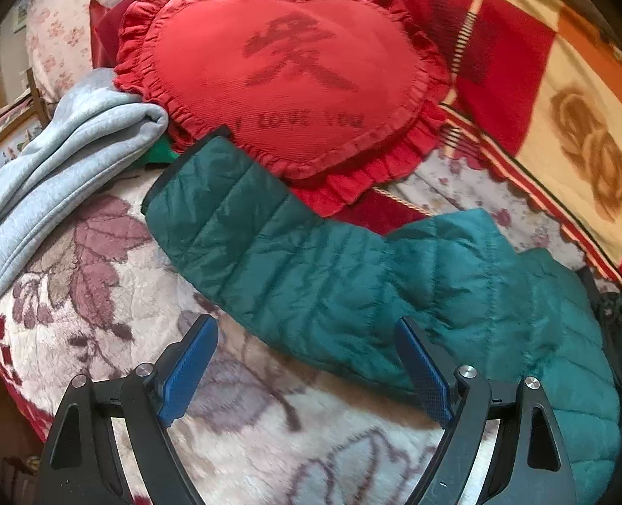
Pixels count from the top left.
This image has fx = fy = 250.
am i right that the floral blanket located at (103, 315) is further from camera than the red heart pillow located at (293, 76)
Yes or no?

no

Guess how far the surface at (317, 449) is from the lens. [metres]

Looks like 0.131 metres.

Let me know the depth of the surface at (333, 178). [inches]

It's 11.3 inches away.

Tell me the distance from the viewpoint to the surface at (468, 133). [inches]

Around 10.3 inches.

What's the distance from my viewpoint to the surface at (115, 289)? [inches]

The depth is 6.8 inches.

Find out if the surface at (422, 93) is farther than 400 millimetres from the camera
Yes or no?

no

